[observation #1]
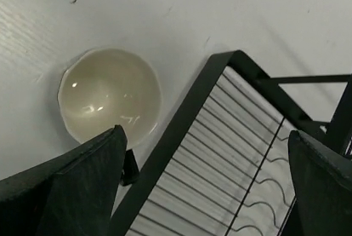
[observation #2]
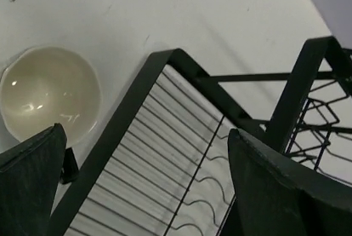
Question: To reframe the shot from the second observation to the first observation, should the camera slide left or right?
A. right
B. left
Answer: B.

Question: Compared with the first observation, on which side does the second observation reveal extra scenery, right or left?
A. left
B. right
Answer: B.

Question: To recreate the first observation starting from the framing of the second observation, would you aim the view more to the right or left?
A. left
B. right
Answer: A.

